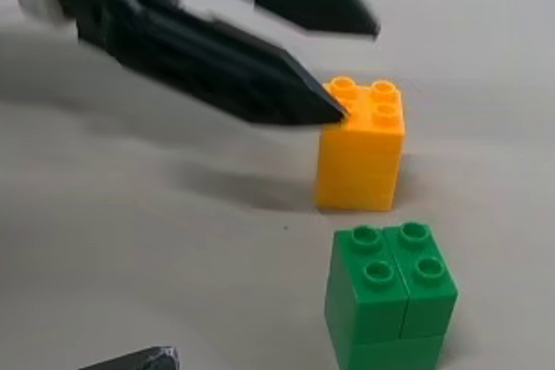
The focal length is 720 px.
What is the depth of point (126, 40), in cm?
22.2
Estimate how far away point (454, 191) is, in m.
0.30
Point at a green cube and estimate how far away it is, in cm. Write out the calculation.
Location: (425, 272)
Opposite edges: (414, 221), (431, 336)
Span in the image = √((431 − 414)² + (336 − 221)²) = 116 px
Real span ≈ 3.5 cm
Distance from the camera = focal length × real span / span in the image = 720 × 3.5 / 116 = 21.7 cm
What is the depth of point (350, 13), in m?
0.29
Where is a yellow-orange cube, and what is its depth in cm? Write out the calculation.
Location: (360, 151)
Opposite edges: (353, 209), (368, 85)
Span in the image = √((368 − 353)² + (209 − 85)²) = 125 px
Real span ≈ 4.7 cm
Distance from the camera = focal length × real span / span in the image = 720 × 4.7 / 125 = 27.1 cm
